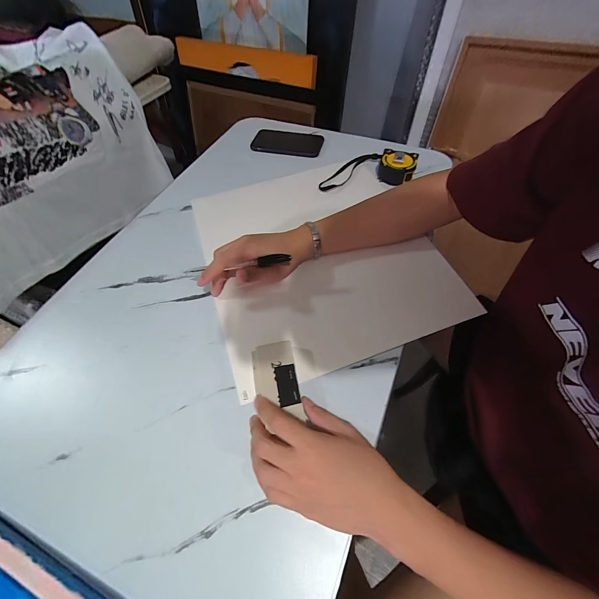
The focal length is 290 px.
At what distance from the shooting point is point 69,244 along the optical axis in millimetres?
566

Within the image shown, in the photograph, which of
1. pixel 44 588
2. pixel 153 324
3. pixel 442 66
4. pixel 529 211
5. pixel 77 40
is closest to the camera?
pixel 44 588

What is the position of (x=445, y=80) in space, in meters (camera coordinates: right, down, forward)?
(0.398, -0.595, 0.790)

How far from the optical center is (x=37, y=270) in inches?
20.97

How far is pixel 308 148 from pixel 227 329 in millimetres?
437

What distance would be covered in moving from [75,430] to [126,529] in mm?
128

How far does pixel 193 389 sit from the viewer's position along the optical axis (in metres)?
0.359

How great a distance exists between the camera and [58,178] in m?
0.522

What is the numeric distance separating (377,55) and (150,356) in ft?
3.785

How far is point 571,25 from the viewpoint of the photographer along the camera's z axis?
27.38 inches

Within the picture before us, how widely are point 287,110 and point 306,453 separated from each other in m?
1.189

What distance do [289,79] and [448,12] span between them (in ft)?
1.911

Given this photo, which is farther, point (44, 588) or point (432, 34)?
point (432, 34)

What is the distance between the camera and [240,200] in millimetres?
527

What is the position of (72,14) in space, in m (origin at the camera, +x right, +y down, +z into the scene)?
(-1.154, -1.447, 1.473)

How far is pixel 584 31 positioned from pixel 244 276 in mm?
1021

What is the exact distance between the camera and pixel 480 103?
30.72 inches

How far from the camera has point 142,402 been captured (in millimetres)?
354

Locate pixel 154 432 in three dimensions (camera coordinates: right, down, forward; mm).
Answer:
(-169, 156, 340)

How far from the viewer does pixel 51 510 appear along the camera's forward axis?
295 mm

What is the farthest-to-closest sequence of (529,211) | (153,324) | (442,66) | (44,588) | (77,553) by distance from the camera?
(442,66), (153,324), (529,211), (77,553), (44,588)

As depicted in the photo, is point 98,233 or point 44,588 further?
point 98,233

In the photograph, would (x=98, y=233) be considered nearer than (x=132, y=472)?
No
